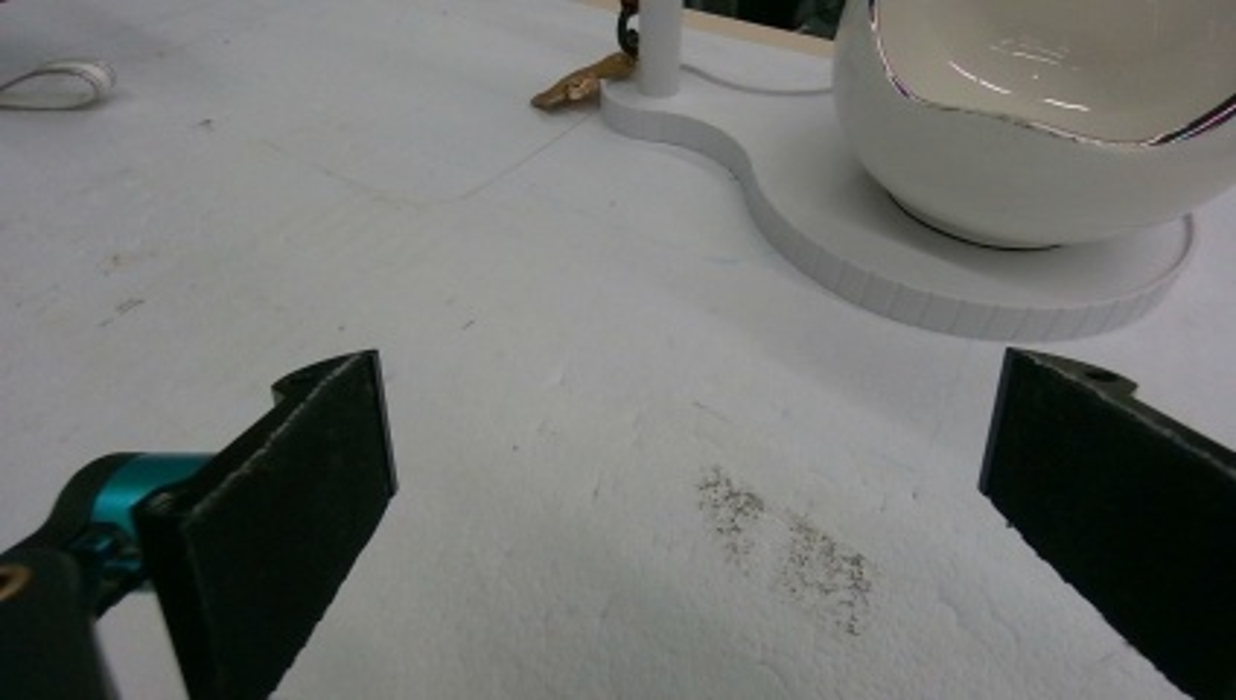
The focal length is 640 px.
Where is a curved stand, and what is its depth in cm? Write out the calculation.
Position in the image: (817, 220)
Endpoints: (604, 122), (1149, 305)
Apparent span = √((1149 − 604)² + (305 − 122)²) = 575 px
Real span ≈ 23.4 cm
Depth = focal length × real span ÷ apparent span = 640 × 23.4 ÷ 575 = 26.0 cm
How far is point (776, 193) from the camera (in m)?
0.251
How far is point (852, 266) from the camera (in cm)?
22.2
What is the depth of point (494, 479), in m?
0.178
